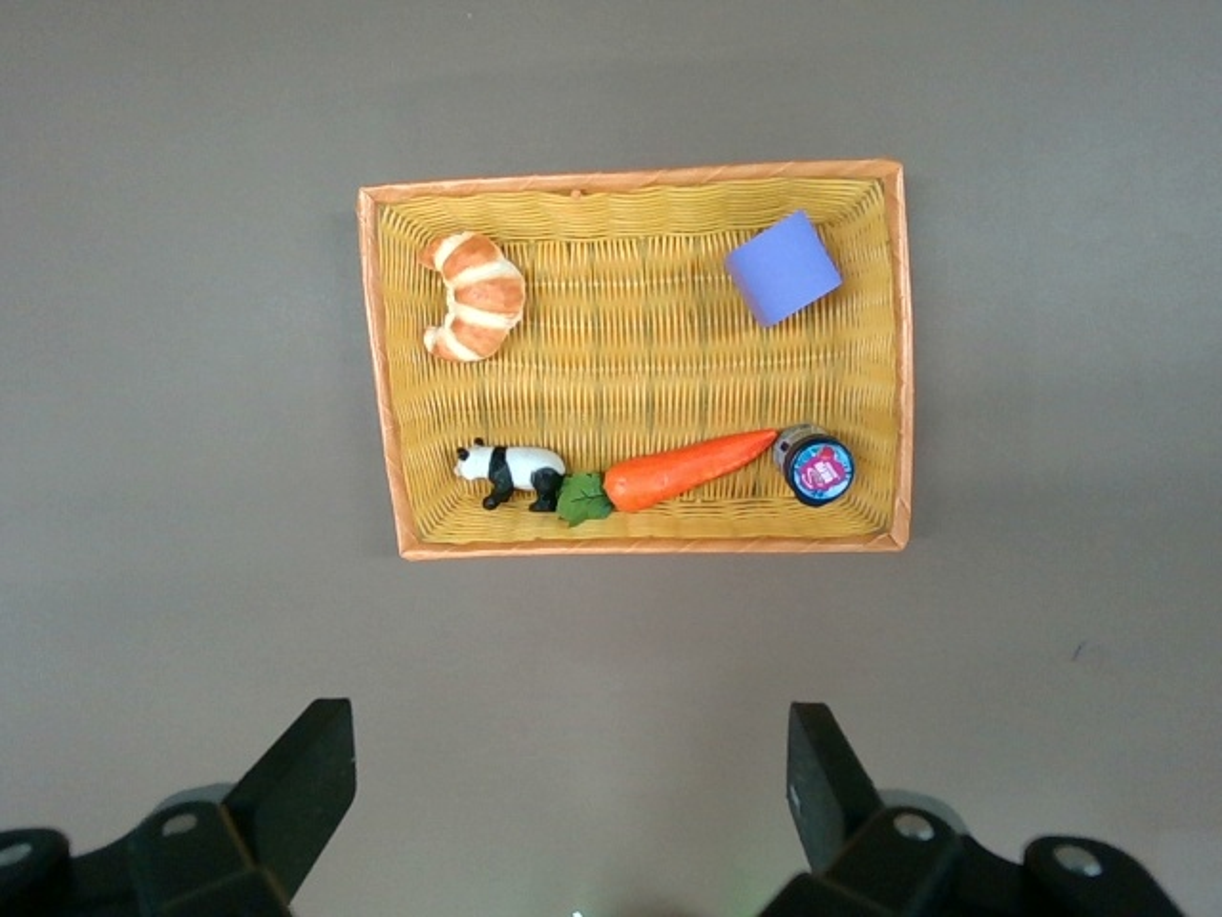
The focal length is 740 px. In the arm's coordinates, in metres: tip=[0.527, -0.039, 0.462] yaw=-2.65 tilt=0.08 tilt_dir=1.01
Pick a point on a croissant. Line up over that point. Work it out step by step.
Croissant: pixel (485, 287)
Spot straight below the gripper: (641, 475)
Gap right in the picture ≈ -0.115 m
Gap up in the picture ≈ 0.148 m
Picture right, in the arm's axes = (cos(yaw), sin(yaw)) = (cos(-2.65), sin(-2.65)) = (-0.882, -0.472)
Picture up, in the arm's axes = (-sin(yaw), cos(yaw)) = (0.472, -0.882)
Move = gap right × picture right + gap up × picture up = -0.115 × (-0.882, -0.472) + 0.148 × (0.472, -0.882) = (0.171, -0.076) m
Goal = tip + move = (0.527, -0.039) + (0.171, -0.076) = (0.698, -0.115) m
Distance to move = √(0.171² + (-0.076)²) = 0.187 m
Lined up to begin with (within 0.02 m)? 0.187 ≥ 0.02, so no
